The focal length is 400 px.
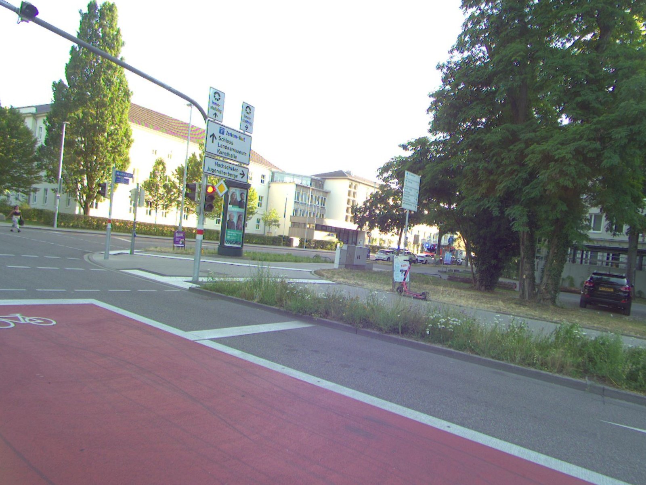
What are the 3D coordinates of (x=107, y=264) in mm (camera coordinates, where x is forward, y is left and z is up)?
(14920, 7823, -796)

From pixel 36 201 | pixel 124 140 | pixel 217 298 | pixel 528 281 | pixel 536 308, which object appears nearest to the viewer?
pixel 217 298

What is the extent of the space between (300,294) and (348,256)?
13293 mm

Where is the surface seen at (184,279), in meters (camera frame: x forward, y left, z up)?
(13.29, 4.51, -1.15)

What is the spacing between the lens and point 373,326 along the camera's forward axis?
26.8ft

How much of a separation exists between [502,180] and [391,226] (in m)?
22.6

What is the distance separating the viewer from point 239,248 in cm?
2457

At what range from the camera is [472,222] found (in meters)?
21.0

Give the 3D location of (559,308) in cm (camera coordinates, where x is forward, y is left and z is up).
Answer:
(1472, -907, -241)

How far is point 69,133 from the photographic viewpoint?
38962 mm

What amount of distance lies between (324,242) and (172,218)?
907 inches

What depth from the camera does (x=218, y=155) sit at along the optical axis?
505 inches

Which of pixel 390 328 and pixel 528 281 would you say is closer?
pixel 390 328

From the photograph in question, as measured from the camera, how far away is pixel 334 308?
874cm

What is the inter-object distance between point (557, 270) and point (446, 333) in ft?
31.5

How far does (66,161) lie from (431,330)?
134ft

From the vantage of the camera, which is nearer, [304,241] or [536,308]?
[536,308]

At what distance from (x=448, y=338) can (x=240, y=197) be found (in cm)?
1911

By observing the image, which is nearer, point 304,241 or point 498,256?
point 498,256

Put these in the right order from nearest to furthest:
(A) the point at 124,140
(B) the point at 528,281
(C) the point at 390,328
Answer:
(C) the point at 390,328 → (B) the point at 528,281 → (A) the point at 124,140

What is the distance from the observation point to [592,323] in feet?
35.2

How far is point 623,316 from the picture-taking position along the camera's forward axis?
51.2ft

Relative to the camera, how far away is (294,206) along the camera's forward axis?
74878 mm
